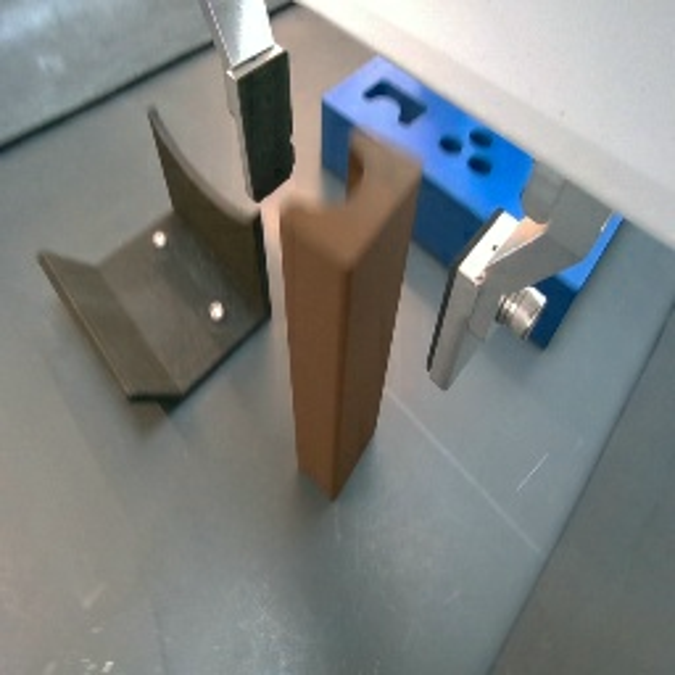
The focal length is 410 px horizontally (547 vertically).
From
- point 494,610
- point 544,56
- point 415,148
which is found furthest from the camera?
point 415,148

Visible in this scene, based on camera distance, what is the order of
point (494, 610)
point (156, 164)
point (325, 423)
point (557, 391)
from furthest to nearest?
point (156, 164) > point (557, 391) > point (494, 610) > point (325, 423)

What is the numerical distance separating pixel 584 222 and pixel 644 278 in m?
0.315

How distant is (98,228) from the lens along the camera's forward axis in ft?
1.124

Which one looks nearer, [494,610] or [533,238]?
[533,238]

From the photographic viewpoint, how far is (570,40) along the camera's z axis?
0.218 ft

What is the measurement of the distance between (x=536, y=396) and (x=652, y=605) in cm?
11.5

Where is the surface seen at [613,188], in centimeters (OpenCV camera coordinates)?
(4.8, -1.9, 6.9)

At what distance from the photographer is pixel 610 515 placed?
0.219m

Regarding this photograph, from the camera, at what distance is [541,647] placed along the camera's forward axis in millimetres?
193

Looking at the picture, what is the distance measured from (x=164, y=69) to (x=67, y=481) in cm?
36.0

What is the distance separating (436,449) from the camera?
0.852 ft

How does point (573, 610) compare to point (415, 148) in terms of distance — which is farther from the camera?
point (415, 148)

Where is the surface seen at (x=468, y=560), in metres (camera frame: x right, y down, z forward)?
(0.078, 0.094, 0.230)

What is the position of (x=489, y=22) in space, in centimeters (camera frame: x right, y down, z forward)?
(2.9, -4.3, 7.5)

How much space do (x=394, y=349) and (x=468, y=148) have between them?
5.25 inches

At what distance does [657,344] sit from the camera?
0.287m

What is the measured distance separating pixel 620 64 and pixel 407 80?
0.332m

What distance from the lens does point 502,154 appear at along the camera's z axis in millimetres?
316

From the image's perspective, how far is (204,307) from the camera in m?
0.298

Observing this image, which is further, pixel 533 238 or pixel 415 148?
pixel 415 148

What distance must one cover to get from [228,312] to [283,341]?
0.043 meters

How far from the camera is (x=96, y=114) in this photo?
16.41 inches
